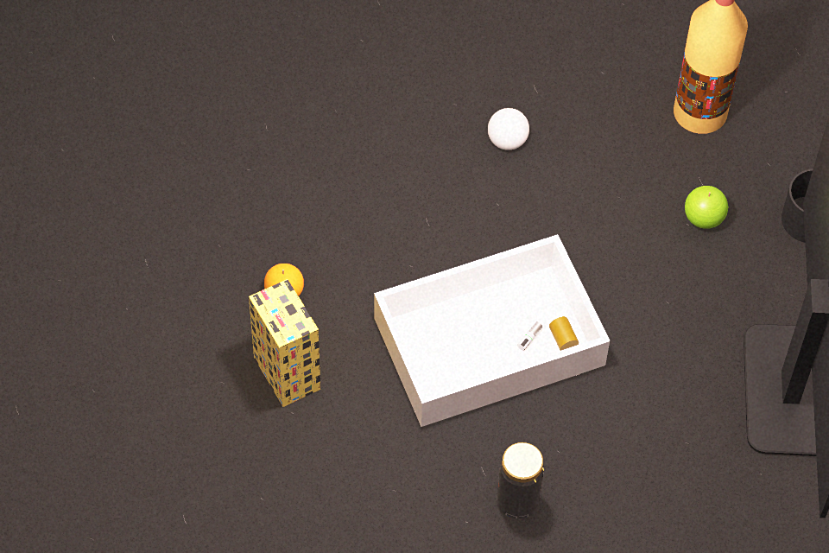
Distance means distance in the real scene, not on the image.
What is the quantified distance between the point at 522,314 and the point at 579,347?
0.478 ft

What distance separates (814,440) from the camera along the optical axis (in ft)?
11.233

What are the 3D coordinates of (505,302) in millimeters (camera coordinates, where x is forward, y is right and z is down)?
(3546, 140, 41)

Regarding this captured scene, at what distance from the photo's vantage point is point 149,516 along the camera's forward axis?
3.352 meters

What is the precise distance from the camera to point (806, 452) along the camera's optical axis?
3413mm

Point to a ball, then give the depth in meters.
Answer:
[508, 129], 3.645 meters

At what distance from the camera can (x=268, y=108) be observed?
3.732 m

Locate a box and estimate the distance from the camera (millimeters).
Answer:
(285, 342), 3296 millimeters

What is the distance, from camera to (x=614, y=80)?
3772mm

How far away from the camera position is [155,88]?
374.8cm

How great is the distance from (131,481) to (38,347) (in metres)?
0.273

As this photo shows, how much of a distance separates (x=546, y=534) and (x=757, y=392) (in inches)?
15.71

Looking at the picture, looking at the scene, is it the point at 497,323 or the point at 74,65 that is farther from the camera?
the point at 74,65

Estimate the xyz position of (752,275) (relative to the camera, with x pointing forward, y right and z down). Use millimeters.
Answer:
(3583, 526, -2)

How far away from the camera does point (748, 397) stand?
345.9cm

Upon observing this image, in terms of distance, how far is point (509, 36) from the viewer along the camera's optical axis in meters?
3.815

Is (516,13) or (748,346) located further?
(516,13)

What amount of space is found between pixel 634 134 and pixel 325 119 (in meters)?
0.500

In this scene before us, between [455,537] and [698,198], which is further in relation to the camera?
[698,198]
